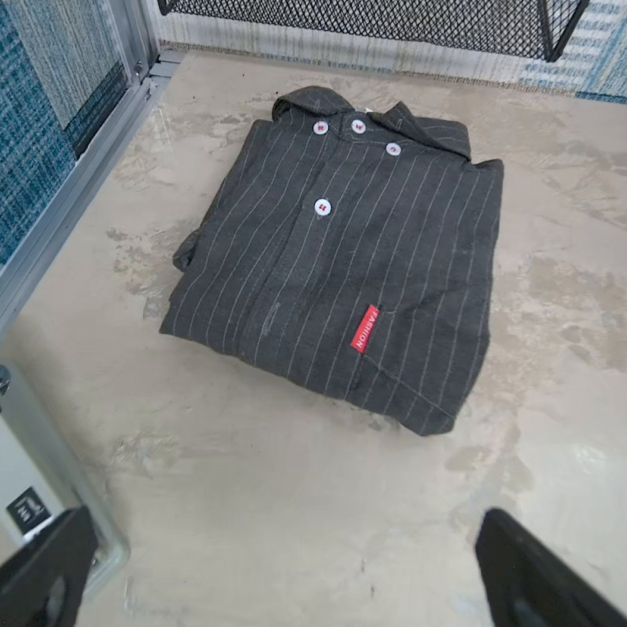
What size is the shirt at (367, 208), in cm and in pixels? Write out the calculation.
True span ≈ 20.5 cm
Edge pixels: (298, 384), (407, 108)
Span in the image = √((407 − 298)² + (384 − 108)²) = 297 px
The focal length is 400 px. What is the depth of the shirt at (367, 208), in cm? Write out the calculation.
Depth = focal length × true span / span in the image = 400 × 20.5 / 297 = 27.6 cm
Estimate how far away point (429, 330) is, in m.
0.226
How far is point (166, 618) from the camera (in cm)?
19.5
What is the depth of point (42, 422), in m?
0.238
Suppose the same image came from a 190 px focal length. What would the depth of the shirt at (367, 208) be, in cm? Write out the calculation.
Depth = focal length × true span / span in the image = 190 × 20.5 / 297 = 13.1 cm
